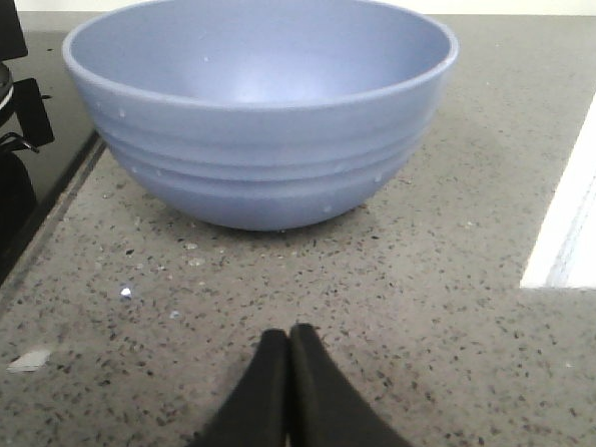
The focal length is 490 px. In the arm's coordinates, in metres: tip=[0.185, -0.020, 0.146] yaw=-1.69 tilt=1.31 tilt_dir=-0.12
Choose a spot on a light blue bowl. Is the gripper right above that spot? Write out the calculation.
Light blue bowl: pixel (261, 120)
Where the gripper would land: (292, 442)
Offset right in the picture ≈ -0.008 m
Offset up in the picture ≈ 0.055 m
Picture right, in the arm's axes = (cos(yaw), sin(yaw)) = (cos(-1.69), sin(-1.69)) = (-0.119, -0.993)
Picture up, in the arm's axes = (-sin(yaw), cos(yaw)) = (0.993, -0.119)
Move = offset right * picture right + offset up * picture up = -0.008 * (-0.119, -0.993) + 0.055 * (0.993, -0.119) = (0.056, 0.001) m
New position = tip + move = (0.185, -0.020) + (0.056, 0.001) = (0.241, -0.019) m
Length of the move = sqrt(0.056^2 + 0.001^2) = 0.056 m
Lined up (within 0.02 m)? 0.056 >= 0.02, so no
